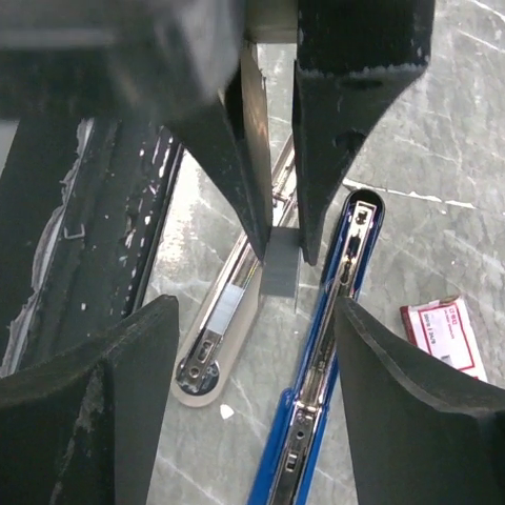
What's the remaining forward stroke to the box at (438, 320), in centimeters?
7.5
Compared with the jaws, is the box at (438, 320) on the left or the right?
right
